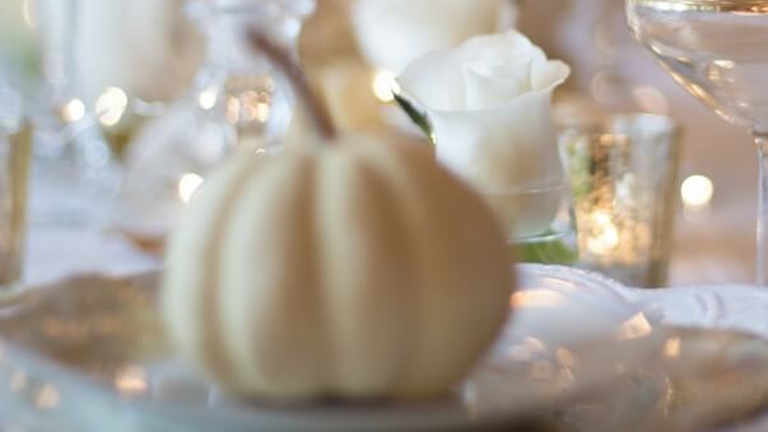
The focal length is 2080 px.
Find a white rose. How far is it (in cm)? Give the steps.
Position in the image: (497, 122)
Edge pixels: (459, 46), (545, 230)
Span in pixels = √((545 - 459)² + (230 - 46)²) = 203 px
True span ≈ 7.2 cm
Depth = focal length · true span / span in pixels = 2080 · 7.2 / 203 = 73.8 cm
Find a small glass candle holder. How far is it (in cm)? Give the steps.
Position in the image: (624, 194)
Edge pixels: (617, 116), (633, 284)
Span in pixels = √((633 - 617)² + (284 - 116)²) = 169 px
True span ≈ 6.8 cm
Depth = focal length · true span / span in pixels = 2080 · 6.8 / 169 = 83.7 cm
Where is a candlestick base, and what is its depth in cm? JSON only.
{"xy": [213, 110], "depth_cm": 87.9}
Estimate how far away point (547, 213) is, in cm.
74.8
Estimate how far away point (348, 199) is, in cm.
57.7
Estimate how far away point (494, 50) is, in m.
0.741
